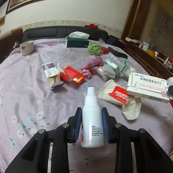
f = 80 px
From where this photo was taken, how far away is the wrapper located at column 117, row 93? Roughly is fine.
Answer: Around 7 inches.
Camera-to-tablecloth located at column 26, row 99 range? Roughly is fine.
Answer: 6 inches from the camera.
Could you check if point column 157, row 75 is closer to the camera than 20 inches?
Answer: No
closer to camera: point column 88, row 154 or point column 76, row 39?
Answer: The closer one is point column 88, row 154.
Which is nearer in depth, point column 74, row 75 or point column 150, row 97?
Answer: Point column 150, row 97, I think.
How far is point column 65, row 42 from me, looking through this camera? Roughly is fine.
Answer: That's 20 inches.
